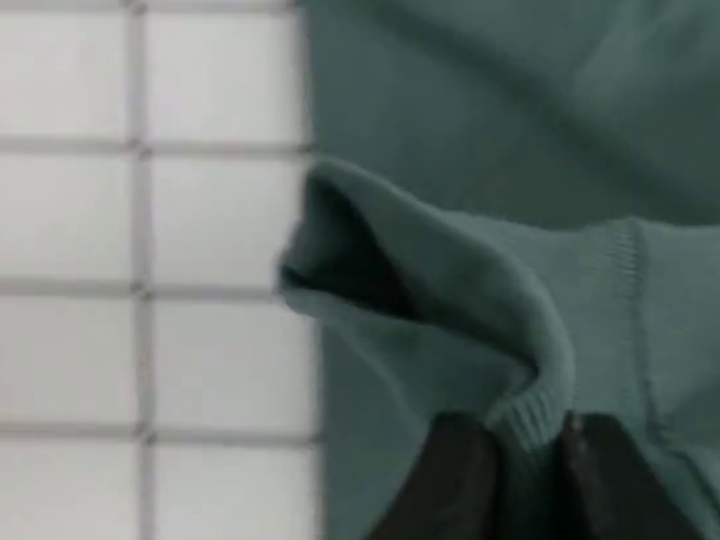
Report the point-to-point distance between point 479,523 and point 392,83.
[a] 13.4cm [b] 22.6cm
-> [b] 22.6cm
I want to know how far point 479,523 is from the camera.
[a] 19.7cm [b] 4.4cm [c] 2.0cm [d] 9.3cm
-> [d] 9.3cm
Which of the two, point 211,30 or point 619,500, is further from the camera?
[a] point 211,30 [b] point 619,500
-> [a] point 211,30
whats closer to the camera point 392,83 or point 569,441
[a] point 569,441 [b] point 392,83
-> [a] point 569,441
